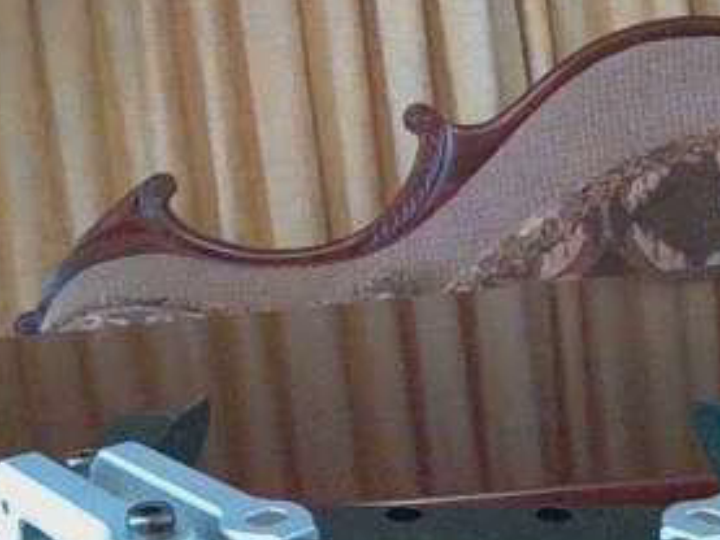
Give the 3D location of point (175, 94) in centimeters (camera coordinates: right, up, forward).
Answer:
(-47.4, 45.5, 261.8)

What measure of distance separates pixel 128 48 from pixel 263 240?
0.607 meters

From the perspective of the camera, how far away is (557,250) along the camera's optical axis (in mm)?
1762

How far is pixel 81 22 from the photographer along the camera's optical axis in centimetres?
262.9

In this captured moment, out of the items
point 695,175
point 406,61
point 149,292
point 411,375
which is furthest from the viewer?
point 406,61

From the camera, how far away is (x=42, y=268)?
276.5 cm

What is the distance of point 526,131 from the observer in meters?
2.002

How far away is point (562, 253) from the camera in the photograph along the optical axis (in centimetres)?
175.9

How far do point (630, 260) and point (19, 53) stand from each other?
1.737m

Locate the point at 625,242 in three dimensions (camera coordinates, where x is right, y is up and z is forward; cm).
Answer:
(45.3, 4.8, 172.4)

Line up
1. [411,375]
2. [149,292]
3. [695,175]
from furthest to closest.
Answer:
[149,292] → [695,175] → [411,375]

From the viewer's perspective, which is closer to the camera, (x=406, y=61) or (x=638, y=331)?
(x=638, y=331)

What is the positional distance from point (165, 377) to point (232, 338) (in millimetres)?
93

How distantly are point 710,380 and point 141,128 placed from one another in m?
2.265

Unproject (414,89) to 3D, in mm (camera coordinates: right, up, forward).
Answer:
(137, 452, 2508)

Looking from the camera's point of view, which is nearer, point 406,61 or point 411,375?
point 411,375

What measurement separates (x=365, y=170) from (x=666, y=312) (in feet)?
6.285

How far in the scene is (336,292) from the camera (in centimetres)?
197.5

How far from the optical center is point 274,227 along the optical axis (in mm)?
2652

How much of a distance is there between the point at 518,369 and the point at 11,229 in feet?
7.806

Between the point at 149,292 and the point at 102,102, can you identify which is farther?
the point at 102,102

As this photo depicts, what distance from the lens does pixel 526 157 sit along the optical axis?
6.504 feet

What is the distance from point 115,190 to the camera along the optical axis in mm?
2696
